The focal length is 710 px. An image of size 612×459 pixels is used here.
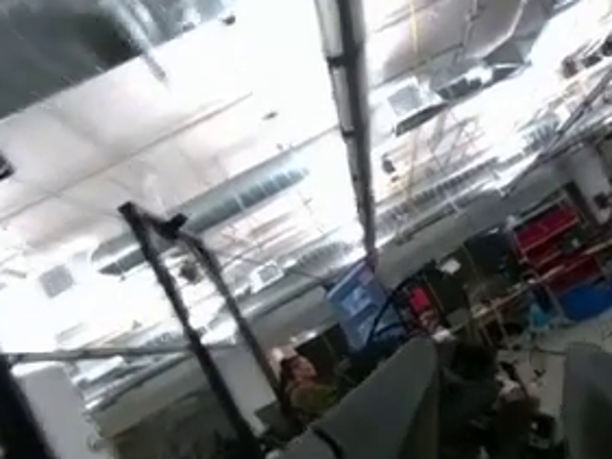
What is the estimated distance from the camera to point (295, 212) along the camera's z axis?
5.677 metres

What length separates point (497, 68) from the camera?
5.625m

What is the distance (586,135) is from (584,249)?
93.1 centimetres

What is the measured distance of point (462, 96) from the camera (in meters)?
5.692

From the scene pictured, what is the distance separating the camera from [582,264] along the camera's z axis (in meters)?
5.483

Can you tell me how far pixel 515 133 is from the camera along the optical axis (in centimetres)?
559.9

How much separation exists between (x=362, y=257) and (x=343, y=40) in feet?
8.369

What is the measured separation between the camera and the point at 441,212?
5673 millimetres

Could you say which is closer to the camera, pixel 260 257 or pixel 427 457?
pixel 427 457

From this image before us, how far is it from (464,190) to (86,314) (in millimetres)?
3076

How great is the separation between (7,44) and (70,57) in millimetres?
280

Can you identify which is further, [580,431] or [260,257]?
[260,257]

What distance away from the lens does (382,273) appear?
5.682 m

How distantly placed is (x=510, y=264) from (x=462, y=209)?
1.947ft

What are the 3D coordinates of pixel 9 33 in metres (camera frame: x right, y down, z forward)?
(-1.175, -0.794, 3.168)

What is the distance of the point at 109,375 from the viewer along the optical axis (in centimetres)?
574.3

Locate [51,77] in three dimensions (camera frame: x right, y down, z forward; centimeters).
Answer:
(-111.5, -68.2, 346.4)

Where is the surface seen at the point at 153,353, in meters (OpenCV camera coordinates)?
(-1.132, 0.956, 5.701)

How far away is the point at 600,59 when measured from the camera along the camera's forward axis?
5.482m

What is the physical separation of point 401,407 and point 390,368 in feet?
0.036
